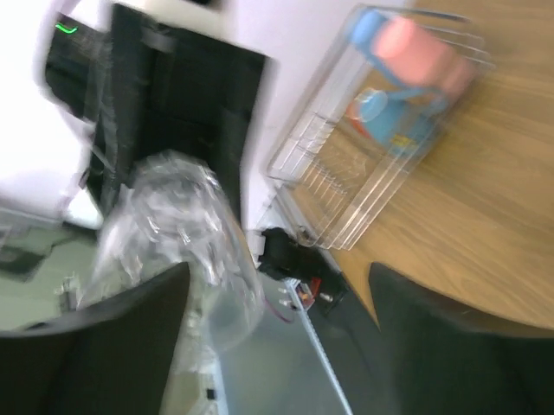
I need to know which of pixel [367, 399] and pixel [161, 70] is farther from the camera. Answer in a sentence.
Pixel [367, 399] sits farther back.
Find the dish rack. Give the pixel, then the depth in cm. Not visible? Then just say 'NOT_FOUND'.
[333, 212], 71.9 centimeters
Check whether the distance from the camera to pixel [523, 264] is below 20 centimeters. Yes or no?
No.
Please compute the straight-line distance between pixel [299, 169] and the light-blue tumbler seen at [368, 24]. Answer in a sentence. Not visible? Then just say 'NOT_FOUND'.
My estimate is 37.1 centimeters.
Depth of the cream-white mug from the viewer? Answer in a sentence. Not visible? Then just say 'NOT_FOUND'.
NOT_FOUND
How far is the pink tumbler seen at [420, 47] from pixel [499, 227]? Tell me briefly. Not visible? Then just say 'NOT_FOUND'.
Around 26.3 centimeters.
